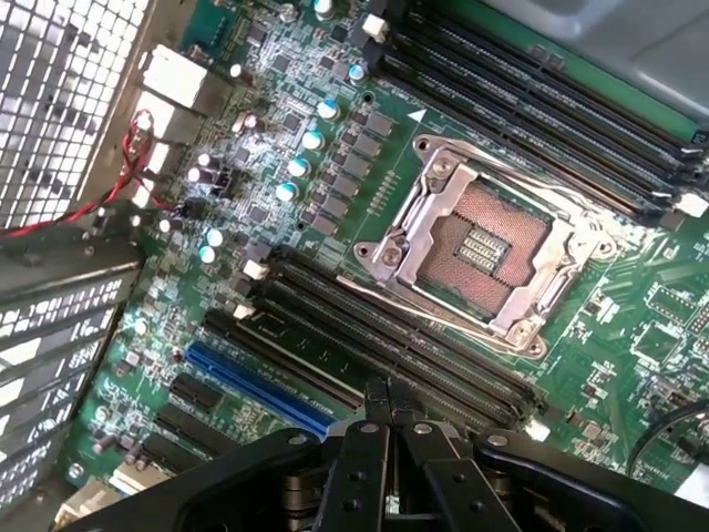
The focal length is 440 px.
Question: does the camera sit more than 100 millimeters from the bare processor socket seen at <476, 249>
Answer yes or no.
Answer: yes

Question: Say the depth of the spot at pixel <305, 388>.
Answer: The camera is 22.3 centimeters from the spot at pixel <305, 388>.

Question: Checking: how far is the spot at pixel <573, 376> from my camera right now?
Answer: Estimated at 20.6 centimeters.

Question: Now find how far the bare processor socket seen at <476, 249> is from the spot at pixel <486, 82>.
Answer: About 7.3 centimeters apart.

